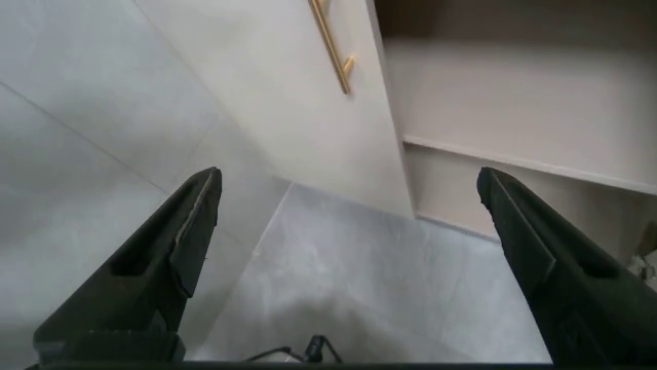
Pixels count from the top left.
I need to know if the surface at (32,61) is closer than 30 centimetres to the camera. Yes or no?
No
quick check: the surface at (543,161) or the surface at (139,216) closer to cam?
surface at (543,161)
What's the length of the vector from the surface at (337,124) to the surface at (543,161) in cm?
30.6
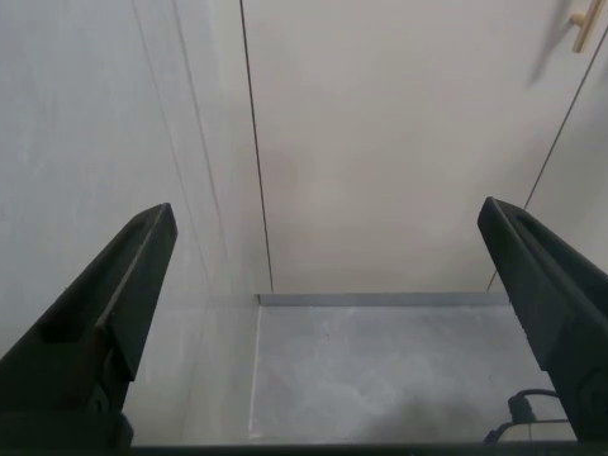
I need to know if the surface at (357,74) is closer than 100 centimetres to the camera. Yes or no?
Yes
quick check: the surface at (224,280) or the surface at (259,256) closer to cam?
surface at (224,280)
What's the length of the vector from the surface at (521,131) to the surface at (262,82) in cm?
33.7
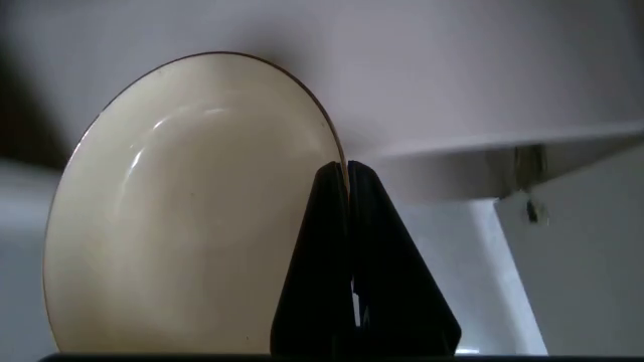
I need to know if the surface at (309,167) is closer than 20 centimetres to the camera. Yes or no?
Yes
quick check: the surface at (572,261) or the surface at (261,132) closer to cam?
surface at (261,132)
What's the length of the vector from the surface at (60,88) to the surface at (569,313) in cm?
50.1
